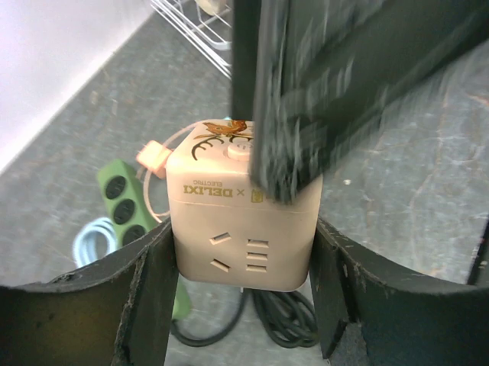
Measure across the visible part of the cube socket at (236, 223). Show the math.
True size ~ 7.2 cm
Edges: (228, 284), (251, 122)
Apparent size = sqrt((251 - 228)**2 + (284 - 122)**2) = 164 px
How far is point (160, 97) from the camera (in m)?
0.53
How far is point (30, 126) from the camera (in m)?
0.57
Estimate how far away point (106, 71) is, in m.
0.61
